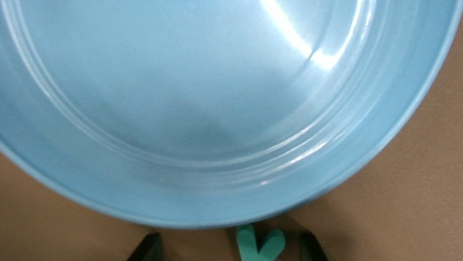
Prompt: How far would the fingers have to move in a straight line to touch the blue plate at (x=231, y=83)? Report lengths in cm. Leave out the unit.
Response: 9.1

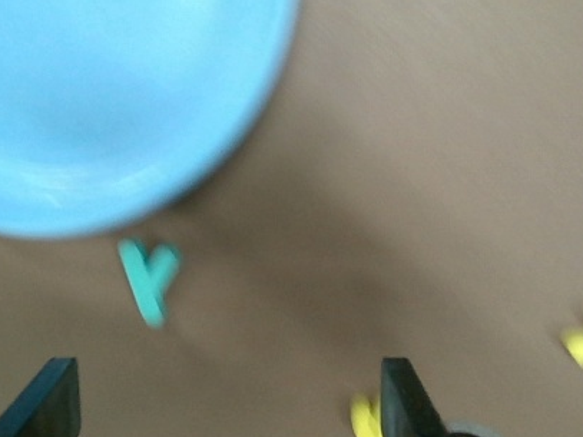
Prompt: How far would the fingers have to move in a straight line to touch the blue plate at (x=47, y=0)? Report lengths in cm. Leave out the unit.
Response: 15.5

